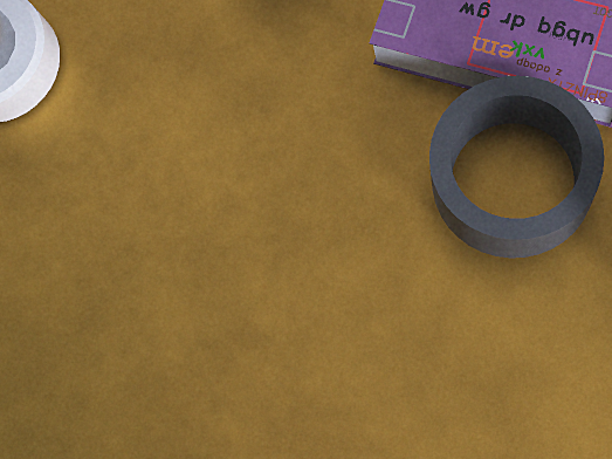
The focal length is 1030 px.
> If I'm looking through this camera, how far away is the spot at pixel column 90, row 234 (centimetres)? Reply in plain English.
About 67.9 cm from the camera.
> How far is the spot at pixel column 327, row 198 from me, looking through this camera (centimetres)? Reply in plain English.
Around 66.0 cm.
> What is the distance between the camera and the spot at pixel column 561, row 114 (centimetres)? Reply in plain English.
Roughly 60.4 cm from the viewpoint.
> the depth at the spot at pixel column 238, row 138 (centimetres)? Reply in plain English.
68.0 cm or so.
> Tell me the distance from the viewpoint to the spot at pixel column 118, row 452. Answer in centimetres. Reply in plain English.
Somewhere near 64.0 cm.
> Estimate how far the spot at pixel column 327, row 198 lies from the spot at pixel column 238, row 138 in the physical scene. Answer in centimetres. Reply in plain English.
approx 7.4 cm
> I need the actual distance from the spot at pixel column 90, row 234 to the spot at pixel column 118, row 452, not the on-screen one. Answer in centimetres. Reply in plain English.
About 14.3 cm, straight-line.
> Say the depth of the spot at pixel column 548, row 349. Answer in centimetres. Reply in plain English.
61.5 cm.
